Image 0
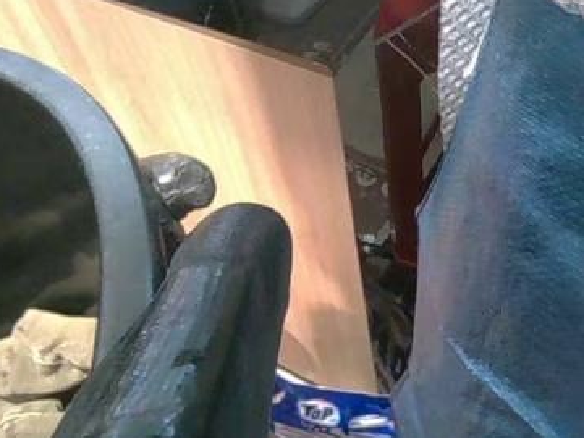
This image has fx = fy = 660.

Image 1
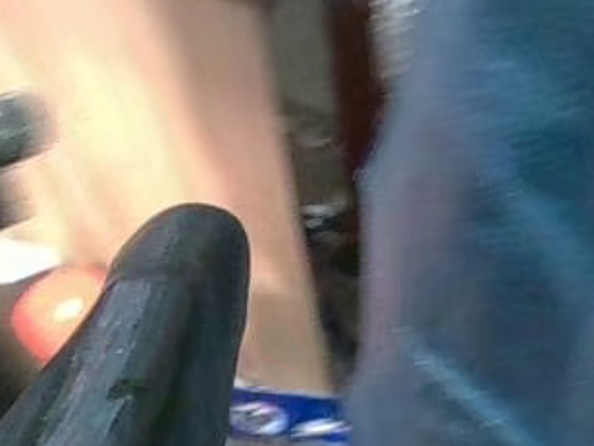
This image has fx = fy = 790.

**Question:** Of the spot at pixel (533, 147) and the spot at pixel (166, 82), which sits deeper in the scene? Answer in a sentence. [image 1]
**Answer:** I'd go with the spot at pixel (166, 82).

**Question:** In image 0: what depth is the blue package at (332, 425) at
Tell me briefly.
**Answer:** About 77.6 cm from the camera.

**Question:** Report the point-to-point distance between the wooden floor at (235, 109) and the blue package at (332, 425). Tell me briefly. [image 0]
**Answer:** Close to 41.3 cm.

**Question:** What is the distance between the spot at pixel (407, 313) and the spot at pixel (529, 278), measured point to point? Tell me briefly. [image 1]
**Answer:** ~10.6 cm

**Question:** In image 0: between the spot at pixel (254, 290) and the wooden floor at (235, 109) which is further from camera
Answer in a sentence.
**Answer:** The wooden floor at (235, 109) is further away.

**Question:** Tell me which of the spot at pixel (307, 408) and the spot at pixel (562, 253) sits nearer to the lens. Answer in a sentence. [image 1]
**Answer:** The spot at pixel (562, 253) is closest.

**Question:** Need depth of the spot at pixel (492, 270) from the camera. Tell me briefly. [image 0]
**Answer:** Roughly 30.4 cm.

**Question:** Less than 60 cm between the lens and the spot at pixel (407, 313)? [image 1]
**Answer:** yes

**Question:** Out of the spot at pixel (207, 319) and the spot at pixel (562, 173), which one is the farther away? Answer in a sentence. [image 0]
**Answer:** The spot at pixel (562, 173) lies farther out.

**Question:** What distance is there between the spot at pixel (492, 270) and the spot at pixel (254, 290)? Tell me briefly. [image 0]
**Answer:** 24.8 cm

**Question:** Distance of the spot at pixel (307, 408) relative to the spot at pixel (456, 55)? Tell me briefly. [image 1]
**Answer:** roughly 56.2 cm

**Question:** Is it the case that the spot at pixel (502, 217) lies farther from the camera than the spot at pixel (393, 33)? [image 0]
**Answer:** no

